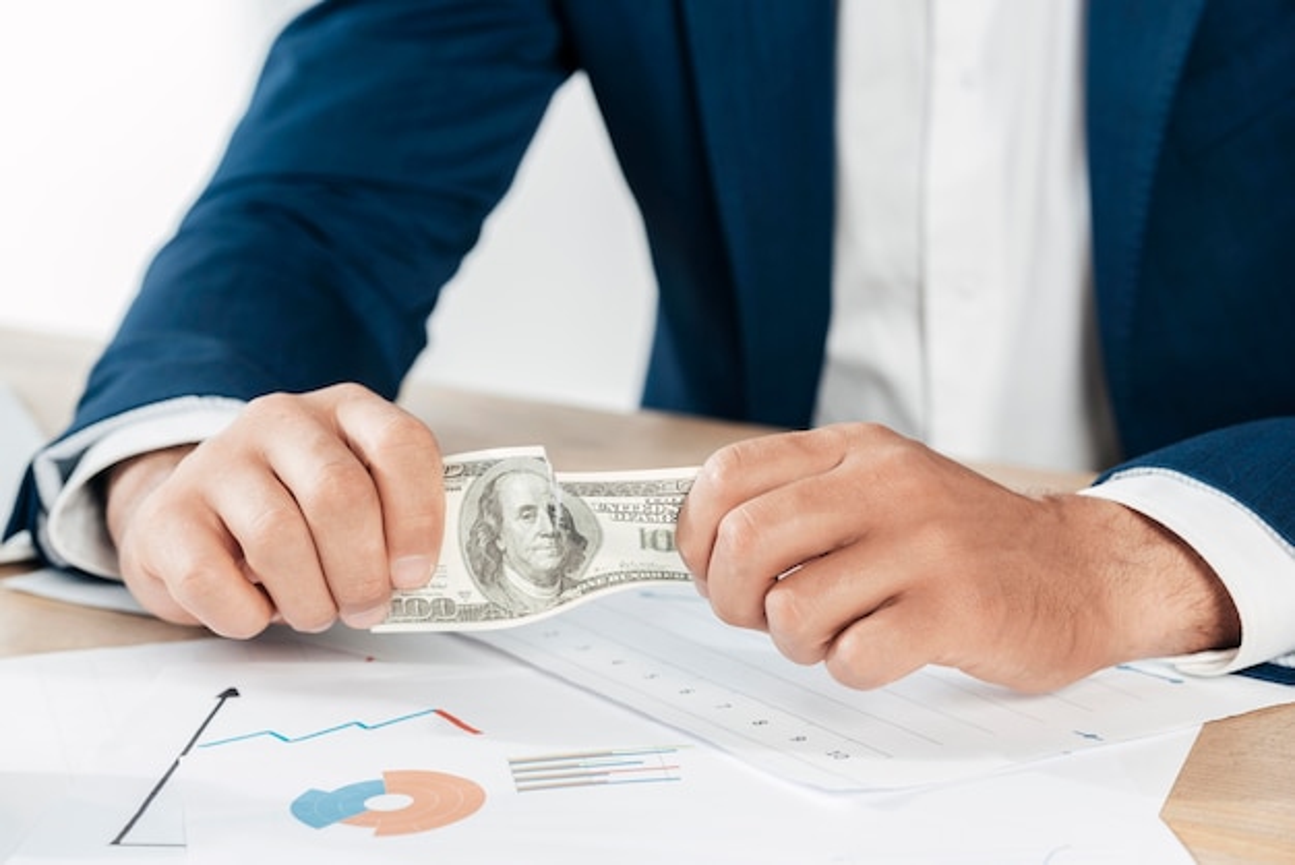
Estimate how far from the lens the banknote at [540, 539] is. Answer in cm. 56 centimeters
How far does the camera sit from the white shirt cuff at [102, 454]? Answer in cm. 64 centimeters
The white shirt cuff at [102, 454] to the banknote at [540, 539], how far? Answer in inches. 5 inches
